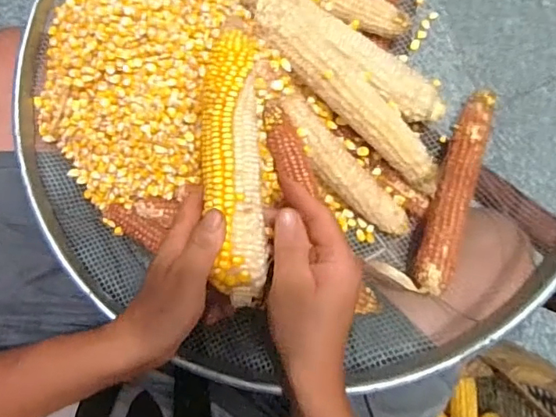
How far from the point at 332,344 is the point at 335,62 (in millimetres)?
241

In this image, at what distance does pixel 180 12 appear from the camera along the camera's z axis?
44.4 cm

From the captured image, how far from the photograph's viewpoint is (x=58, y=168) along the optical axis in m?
0.452

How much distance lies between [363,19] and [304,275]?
26.4 centimetres

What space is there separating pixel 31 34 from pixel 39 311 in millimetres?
260

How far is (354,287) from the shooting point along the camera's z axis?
0.378m

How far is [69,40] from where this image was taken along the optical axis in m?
0.435

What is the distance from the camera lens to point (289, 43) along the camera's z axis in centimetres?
44.1

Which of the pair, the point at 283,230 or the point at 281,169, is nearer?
the point at 283,230

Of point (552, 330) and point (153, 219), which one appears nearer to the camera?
point (153, 219)

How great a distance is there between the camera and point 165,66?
439mm

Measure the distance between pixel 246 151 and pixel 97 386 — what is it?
213 mm

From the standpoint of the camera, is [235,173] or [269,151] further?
[269,151]

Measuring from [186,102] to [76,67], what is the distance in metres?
0.115

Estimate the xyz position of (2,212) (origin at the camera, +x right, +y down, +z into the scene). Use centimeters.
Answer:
(-25.8, 0.4, 42.6)

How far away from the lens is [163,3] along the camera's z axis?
1.438 ft

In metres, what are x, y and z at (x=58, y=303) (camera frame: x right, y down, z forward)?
(-0.208, 0.091, 0.444)

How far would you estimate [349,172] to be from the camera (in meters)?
0.487

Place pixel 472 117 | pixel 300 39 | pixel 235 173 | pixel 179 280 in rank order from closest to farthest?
pixel 179 280
pixel 235 173
pixel 300 39
pixel 472 117

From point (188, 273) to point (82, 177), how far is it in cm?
18.2

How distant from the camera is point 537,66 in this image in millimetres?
981

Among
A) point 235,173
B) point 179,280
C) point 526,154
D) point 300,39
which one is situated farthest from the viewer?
point 526,154

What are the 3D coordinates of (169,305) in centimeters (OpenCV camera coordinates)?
(-7.8, 6.9, 34.6)
